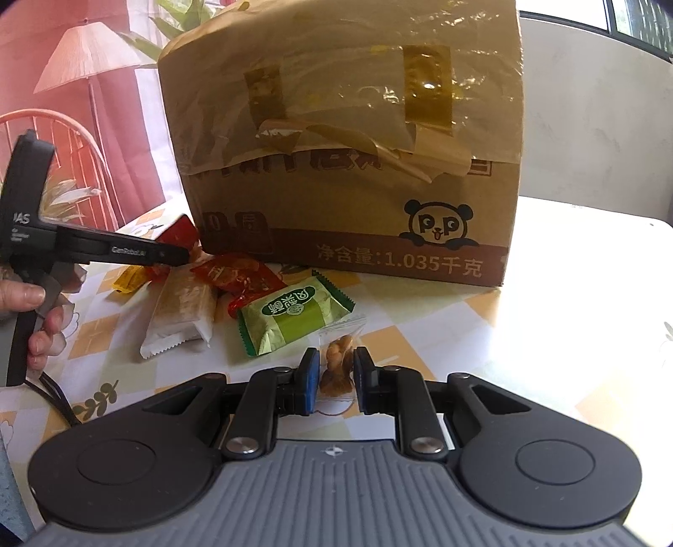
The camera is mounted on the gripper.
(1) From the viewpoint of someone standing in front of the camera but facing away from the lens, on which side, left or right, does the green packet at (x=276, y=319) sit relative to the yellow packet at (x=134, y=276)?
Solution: right
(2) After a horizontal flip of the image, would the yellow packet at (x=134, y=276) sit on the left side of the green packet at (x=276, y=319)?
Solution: no
